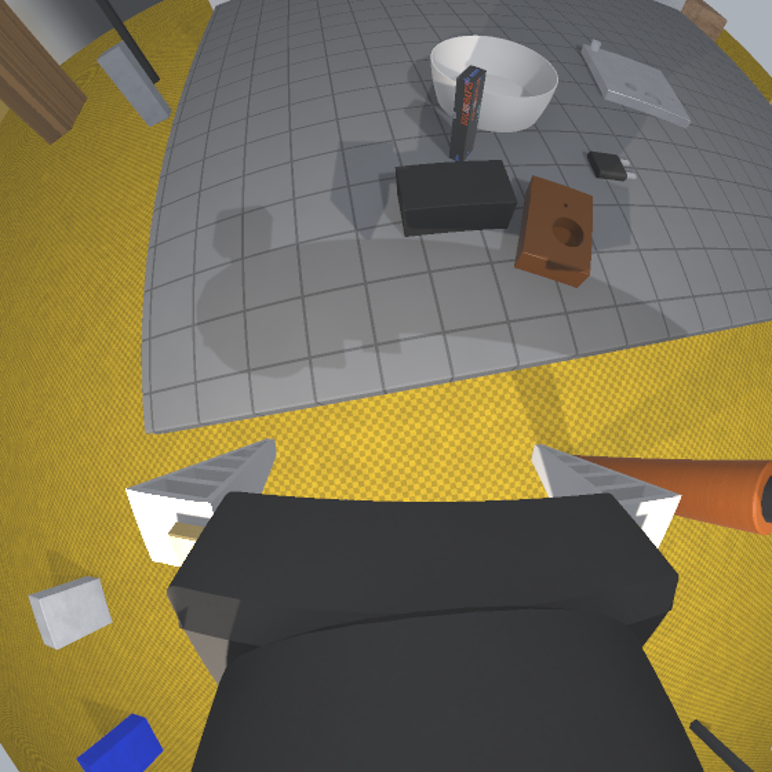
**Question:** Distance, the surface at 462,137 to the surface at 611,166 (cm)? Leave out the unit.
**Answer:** 18.6

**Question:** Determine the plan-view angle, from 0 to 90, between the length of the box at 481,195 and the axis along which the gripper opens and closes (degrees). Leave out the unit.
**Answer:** 8

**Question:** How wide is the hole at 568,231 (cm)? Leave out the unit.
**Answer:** 3.3

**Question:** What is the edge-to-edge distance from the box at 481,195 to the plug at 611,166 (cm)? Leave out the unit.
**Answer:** 13.5

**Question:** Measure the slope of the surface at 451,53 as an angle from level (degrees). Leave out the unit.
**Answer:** 83

